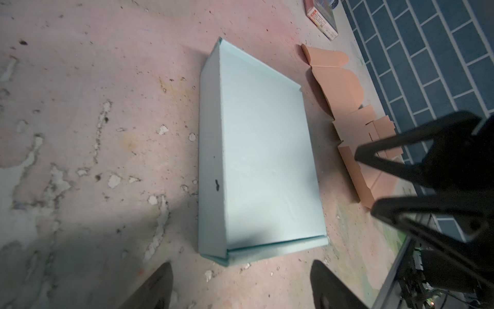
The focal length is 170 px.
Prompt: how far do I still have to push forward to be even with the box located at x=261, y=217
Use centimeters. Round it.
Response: 3

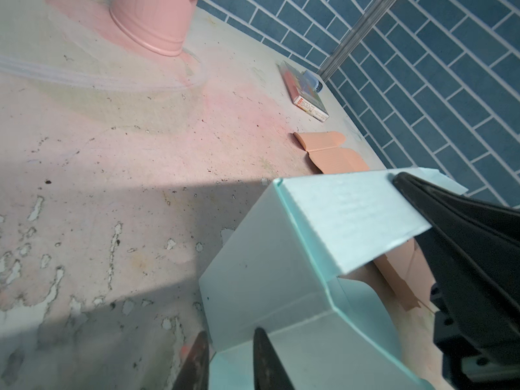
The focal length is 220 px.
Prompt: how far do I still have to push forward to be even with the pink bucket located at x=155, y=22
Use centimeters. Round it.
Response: 26

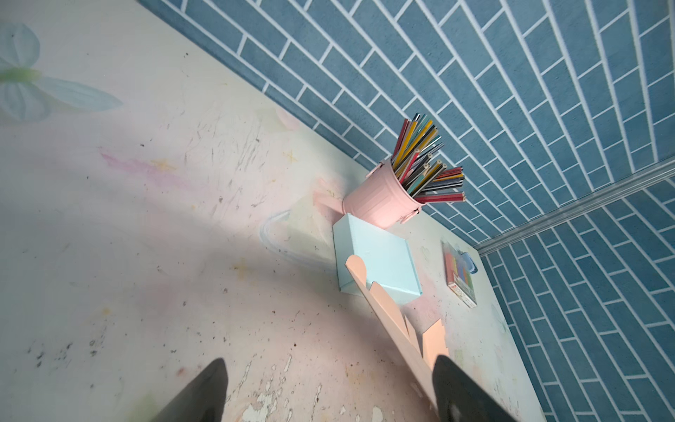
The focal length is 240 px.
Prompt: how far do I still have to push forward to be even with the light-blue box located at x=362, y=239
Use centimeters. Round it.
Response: 26

